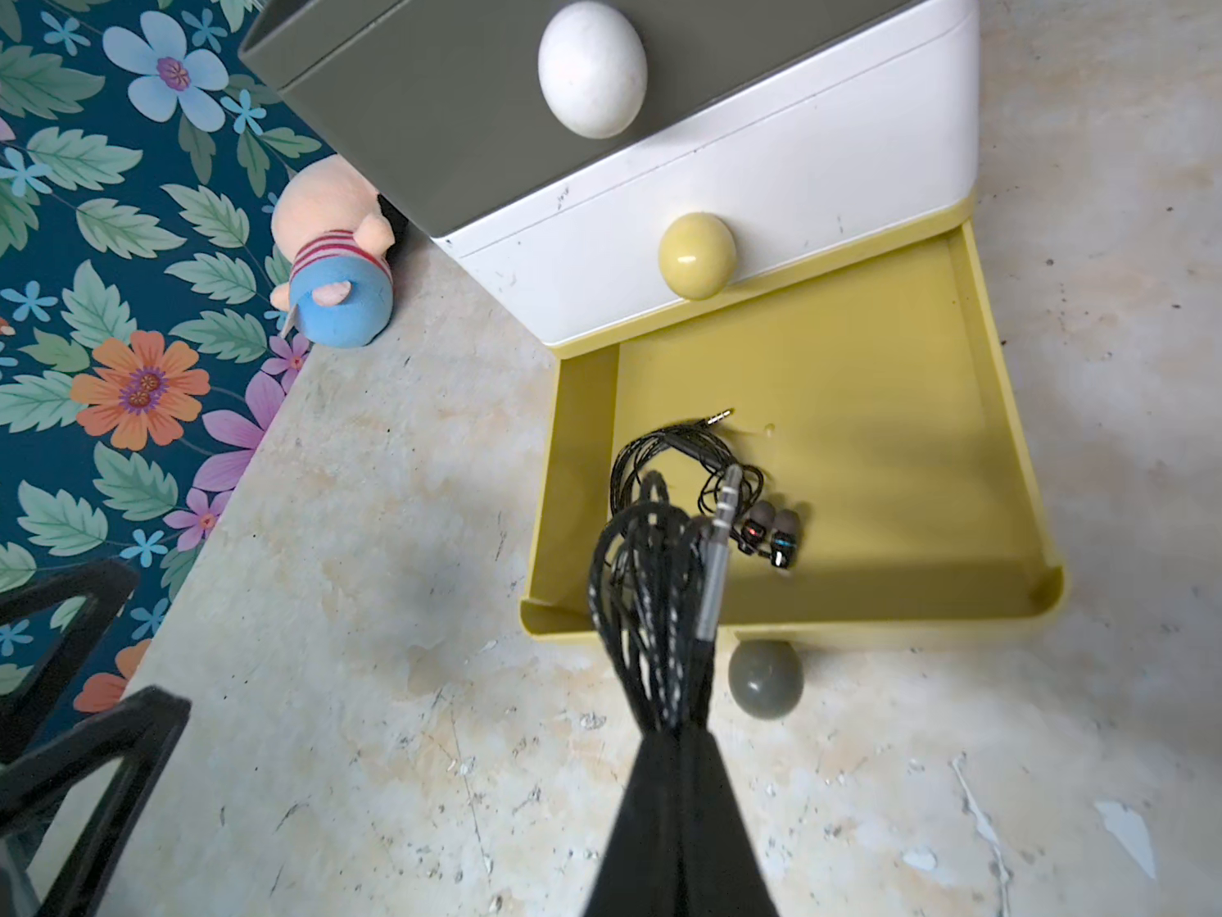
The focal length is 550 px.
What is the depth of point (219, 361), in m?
0.581
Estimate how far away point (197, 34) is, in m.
0.531
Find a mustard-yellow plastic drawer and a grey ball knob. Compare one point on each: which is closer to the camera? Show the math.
Mustard-yellow plastic drawer: at (858, 373), depth ≈ 26.8 cm
Grey ball knob: at (765, 663), depth ≈ 19.9 cm
Compare the depths: 19.9 < 26.8
Answer: grey ball knob
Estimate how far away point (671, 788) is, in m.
0.078
